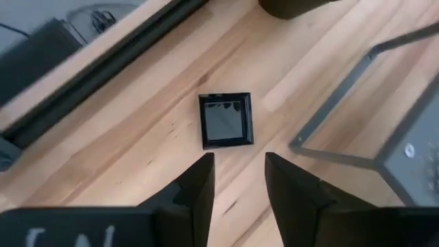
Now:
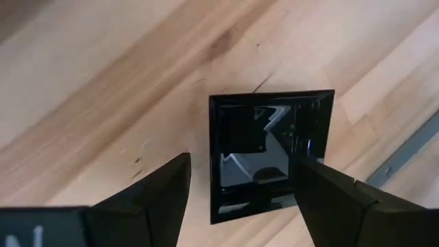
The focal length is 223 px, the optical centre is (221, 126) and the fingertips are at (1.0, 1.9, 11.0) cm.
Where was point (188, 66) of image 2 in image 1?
[190, 88]
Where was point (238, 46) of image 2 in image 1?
[211, 78]
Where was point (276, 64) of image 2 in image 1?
[228, 83]
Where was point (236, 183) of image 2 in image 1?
[216, 138]
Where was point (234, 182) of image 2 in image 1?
[215, 138]
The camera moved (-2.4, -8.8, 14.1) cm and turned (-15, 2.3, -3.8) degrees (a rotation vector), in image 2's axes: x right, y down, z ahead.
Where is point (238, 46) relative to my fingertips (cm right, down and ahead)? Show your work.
Match in image 1: (211, 78)
Lens distortion: small
Corrected for the turn = (211, 78) rotated by (15, -2.3, 3.8) degrees = (206, 11)
Disparity in y = 11 − 46 = -35 px
Pixels from centre = 11 − 126 = -115 px
Depth = (focal length × move down − pixels from centre × move ahead) ÷ disparity = (223 × (-8.8) − (-115) × 14.1) ÷ (-35) = (-1962.4 − (-1621.5)) ÷ (-35) = -340.9 ÷ (-35) = 9.7 cm
Right of the camera = (x − centre x) × depth ÷ focal length = (238 − 221) × 9.7 ÷ 223 = 0.7 cm
Down from the camera = (y − centre y) × depth ÷ focal length = (46 − 126) × 9.7 ÷ 223 = -3.5 cm
Offset = (right, down, depth) − fingertips = (0.7, -3.5, 9.7) − (1.0, 1.9, 11.0) = (-0.3, -5.4, -1.3) cm
Between the fingers? no
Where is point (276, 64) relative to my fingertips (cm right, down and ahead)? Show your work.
Match in image 1: (228, 83)
Lens distortion: small
Corrected for the turn = (228, 83) rotated by (15, -2.3, 3.8) degrees = (224, 18)
Disparity in x = 224 − 276 = -52 px
Pixels from centre = 224 − 221 = 3 px
Depth = (focal length × move right − pixels from centre × move ahead) ÷ disparity = (223 × (-2.4) − 3 × 14.1) ÷ (-52) = (-535.2 − 42.3) ÷ (-52) = -577.5 ÷ (-52) = 11.1 cm
Right of the camera = (x − centre x) × depth ÷ focal length = (276 − 221) × 11.1 ÷ 223 = 2.7 cm
Down from the camera = (y − centre y) × depth ÷ focal length = (64 − 126) × 11.1 ÷ 223 = -3.1 cm
Offset = (right, down, depth) − fingertips = (2.7, -3.1, 11.1) − (1.0, 1.9, 11.0) = (1.7, -5.0, 0.1) cm
Between the fingers? no
